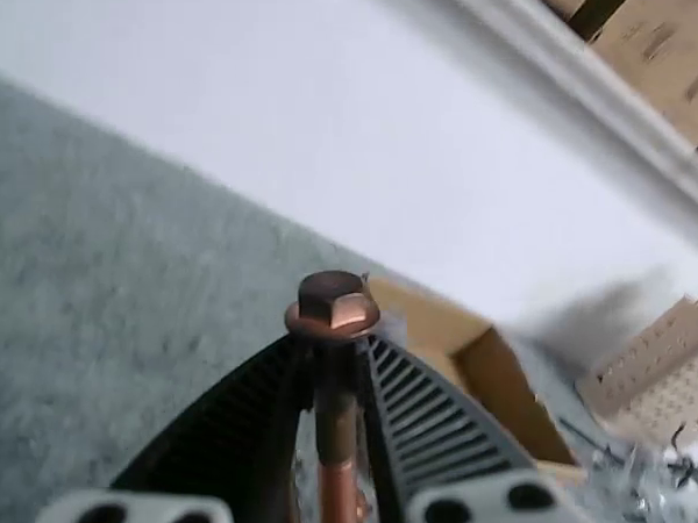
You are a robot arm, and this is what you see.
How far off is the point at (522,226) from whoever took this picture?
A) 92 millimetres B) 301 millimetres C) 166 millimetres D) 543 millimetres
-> D)
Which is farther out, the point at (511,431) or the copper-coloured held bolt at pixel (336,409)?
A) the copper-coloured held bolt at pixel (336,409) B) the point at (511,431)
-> B)
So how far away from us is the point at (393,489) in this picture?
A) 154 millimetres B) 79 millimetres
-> B)
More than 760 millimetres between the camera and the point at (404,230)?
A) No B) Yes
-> A)
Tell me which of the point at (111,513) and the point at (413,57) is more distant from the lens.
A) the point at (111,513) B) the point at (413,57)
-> B)
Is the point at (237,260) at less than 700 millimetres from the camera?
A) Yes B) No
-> A)
